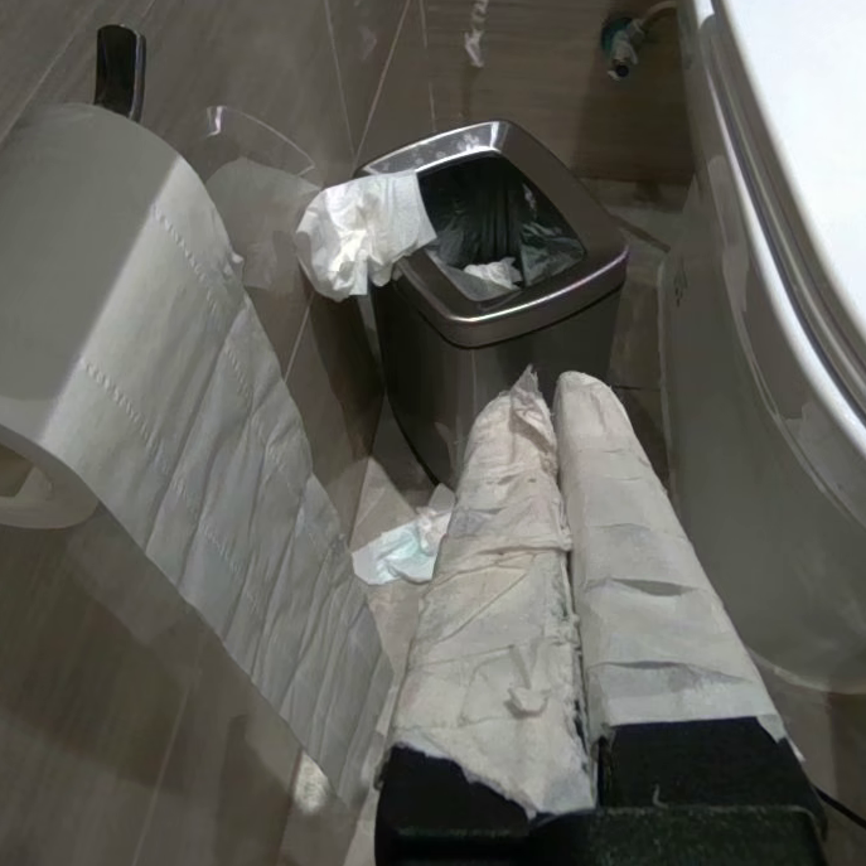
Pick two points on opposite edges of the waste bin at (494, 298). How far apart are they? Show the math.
Physical span ≈ 22.5 cm
Edges: (375, 317), (624, 278)
Span in pixels = sqrt((624 - 375)^2 + (317 - 278)^2) = 252 px
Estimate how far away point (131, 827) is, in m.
0.455
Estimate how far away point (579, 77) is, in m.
1.057
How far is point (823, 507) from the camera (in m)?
0.494
